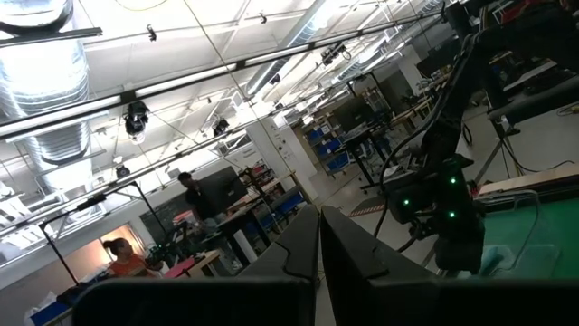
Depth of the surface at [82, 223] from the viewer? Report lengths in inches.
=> 140.1
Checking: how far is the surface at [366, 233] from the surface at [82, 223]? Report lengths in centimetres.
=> 439.3
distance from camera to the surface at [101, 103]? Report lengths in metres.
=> 2.444
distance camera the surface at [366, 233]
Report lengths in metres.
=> 0.079
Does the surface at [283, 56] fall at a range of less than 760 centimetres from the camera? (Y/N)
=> Y.
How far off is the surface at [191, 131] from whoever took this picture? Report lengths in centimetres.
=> 526.1
